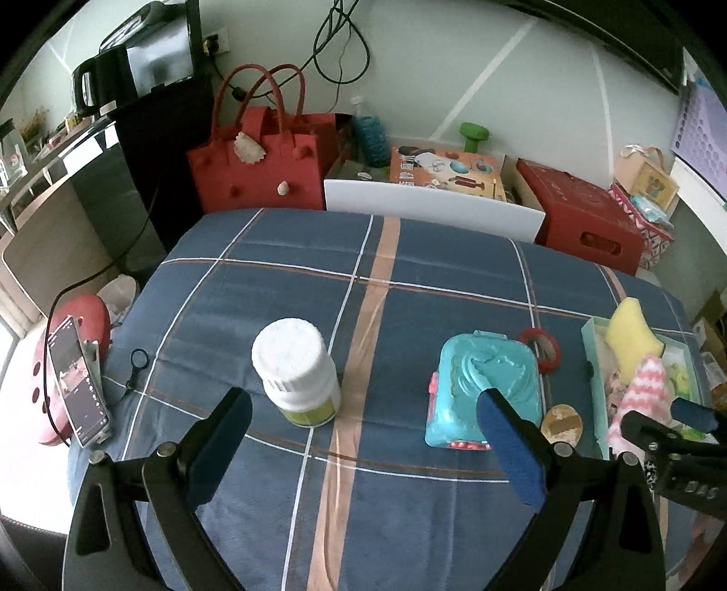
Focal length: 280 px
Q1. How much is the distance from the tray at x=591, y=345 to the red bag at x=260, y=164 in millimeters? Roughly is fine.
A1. 609

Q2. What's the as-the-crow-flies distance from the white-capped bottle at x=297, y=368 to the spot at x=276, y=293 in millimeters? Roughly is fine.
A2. 181

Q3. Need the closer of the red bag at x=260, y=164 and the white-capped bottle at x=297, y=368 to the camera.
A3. white-capped bottle

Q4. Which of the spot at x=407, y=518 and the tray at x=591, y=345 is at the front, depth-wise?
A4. spot at x=407, y=518

